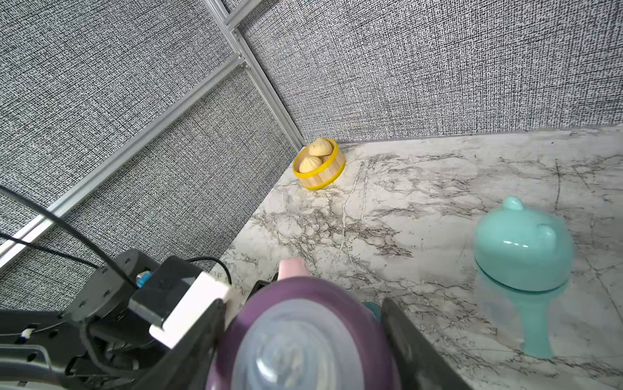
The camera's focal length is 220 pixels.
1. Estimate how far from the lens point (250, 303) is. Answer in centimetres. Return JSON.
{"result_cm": 8.9}
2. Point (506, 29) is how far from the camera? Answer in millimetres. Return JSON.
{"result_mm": 374}
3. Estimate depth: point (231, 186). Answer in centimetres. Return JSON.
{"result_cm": 81.3}
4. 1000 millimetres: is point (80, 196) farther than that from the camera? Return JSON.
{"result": false}
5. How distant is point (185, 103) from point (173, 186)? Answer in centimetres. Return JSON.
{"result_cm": 24.2}
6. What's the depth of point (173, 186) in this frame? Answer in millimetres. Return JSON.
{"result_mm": 683}
